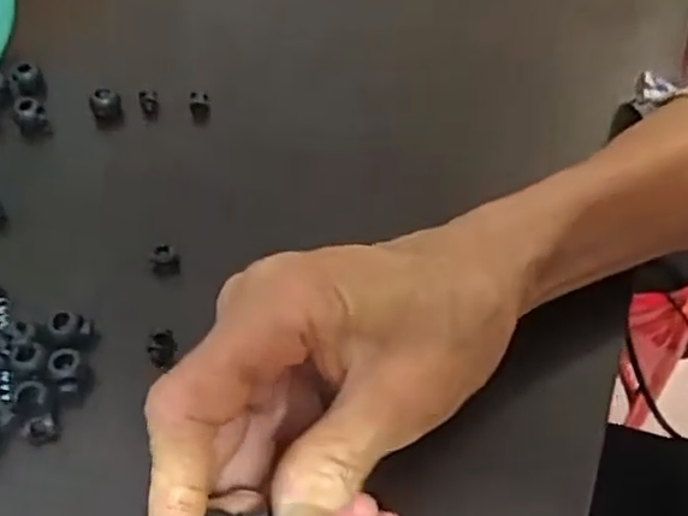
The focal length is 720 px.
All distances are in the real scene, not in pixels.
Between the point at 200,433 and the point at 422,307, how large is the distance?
71 millimetres

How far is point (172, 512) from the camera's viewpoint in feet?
0.596

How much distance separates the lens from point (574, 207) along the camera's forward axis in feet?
0.833

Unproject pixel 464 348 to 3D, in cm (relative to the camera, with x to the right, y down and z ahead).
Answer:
(3.3, 2.6, 21.1)

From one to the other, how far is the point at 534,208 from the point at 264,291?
0.343ft

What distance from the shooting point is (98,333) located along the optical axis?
293 millimetres

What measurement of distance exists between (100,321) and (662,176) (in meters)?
0.222

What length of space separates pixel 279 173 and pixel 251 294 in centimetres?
22.1

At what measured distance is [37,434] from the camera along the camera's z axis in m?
0.260

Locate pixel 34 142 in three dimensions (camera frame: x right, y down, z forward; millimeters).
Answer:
(-163, -61, 367)

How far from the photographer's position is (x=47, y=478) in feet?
0.836

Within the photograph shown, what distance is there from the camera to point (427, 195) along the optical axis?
43.9cm

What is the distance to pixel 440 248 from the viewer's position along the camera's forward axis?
0.745 ft

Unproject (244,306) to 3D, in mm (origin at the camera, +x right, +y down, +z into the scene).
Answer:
(-28, 13, 199)

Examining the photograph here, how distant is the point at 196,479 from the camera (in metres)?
0.187

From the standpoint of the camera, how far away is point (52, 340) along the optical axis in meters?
0.276
